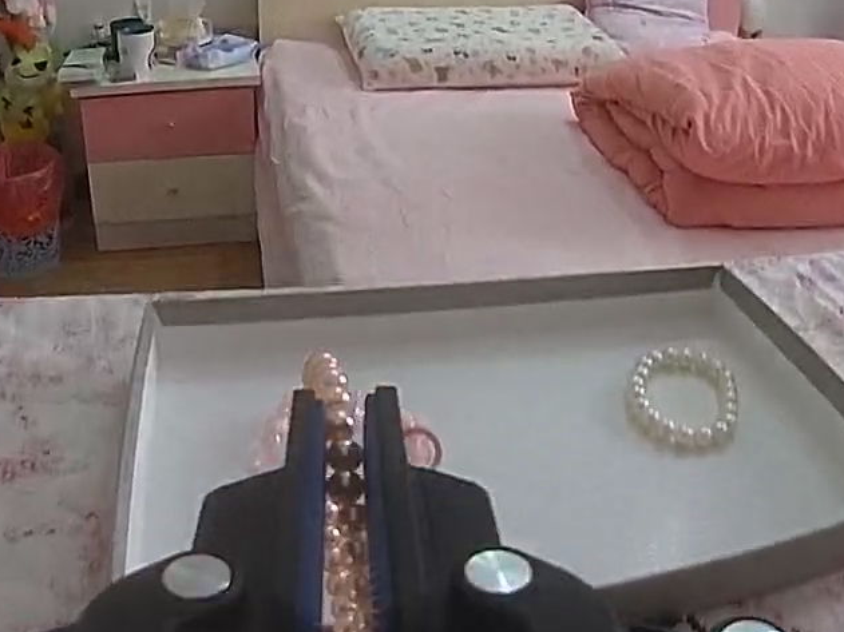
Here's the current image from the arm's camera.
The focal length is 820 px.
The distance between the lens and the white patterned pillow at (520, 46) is 189.1 cm.
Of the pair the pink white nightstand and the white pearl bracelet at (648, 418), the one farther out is the pink white nightstand.
